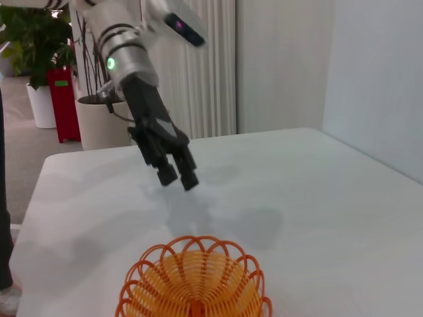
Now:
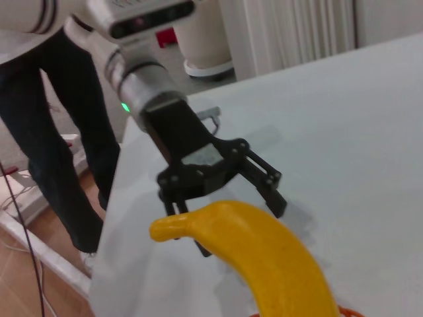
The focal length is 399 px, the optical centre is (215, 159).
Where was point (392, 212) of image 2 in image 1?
[257, 216]
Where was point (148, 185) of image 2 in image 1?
[66, 199]
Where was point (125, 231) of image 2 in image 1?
[44, 226]
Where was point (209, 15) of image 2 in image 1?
[117, 117]
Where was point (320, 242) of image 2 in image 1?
[207, 230]
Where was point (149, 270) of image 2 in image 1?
[67, 247]
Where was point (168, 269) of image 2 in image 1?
[84, 246]
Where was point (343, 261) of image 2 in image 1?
[222, 238]
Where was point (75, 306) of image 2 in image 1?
out of view
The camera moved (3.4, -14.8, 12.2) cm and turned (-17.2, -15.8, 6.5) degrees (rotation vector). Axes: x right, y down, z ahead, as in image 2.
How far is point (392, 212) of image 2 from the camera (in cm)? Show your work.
Same point in image 1: (257, 216)
Lens distortion: small
Without the rotation = (257, 216) rotated by (17.2, 15.8, -6.5) degrees = (375, 82)
Parallax in y = 82 - 212 = -130 px
Pixels from centre = 82 - 159 = -77 px
Depth = (focal length * move down - pixels from centre * move ahead) / parallax = (399 * (-14.8) - (-77) * 12.2) / (-130) = (-5905.2 - (-939.4)) / (-130) = -4965.8 / (-130) = 38.2 cm
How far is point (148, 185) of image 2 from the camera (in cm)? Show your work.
Same point in image 1: (66, 199)
Lens distortion: small
Without the rotation = (66, 199) rotated by (17.2, 15.8, -6.5) degrees = (180, 89)
Parallax in y = 89 - 185 = -96 px
Pixels from centre = 89 - 159 = -70 px
Depth = (focal length * move down - pixels from centre * move ahead) / parallax = (399 * (-14.8) - (-70) * 12.2) / (-96) = (-5905.2 - (-854)) / (-96) = -5051.2 / (-96) = 52.6 cm
